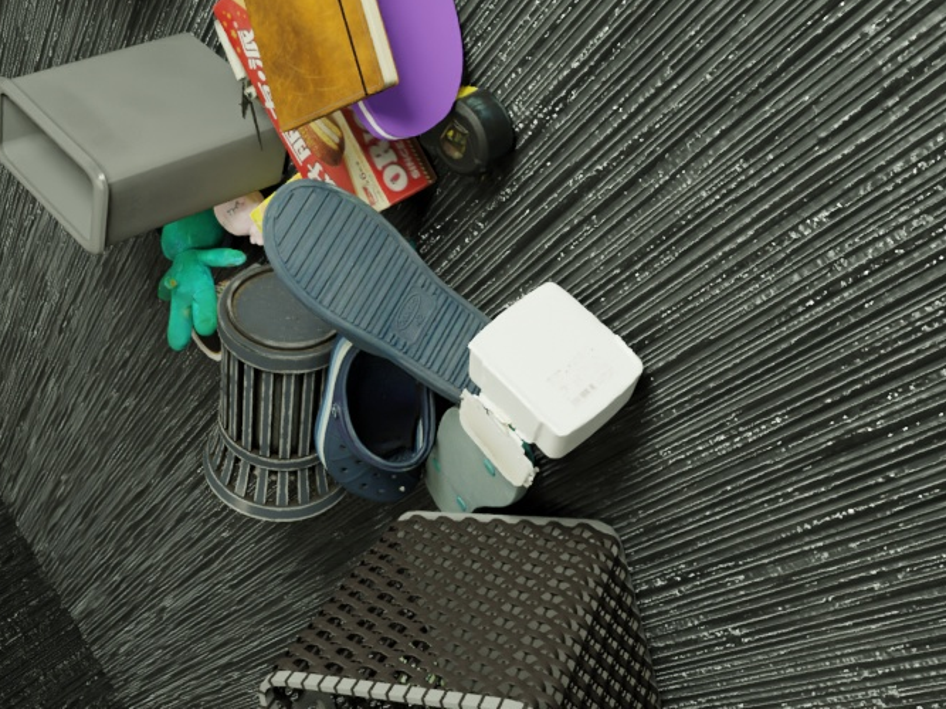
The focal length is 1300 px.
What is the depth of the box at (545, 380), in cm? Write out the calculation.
Edge pixels: (494, 317), (603, 425)
Actual size ≈ 12.1 cm
Size in pixels = √((603 - 494)² + (425 - 317)²) = 153 px
Distance = focal length · actual size / size in pixels = 1300 · 12.1 / 153 = 102.8 cm
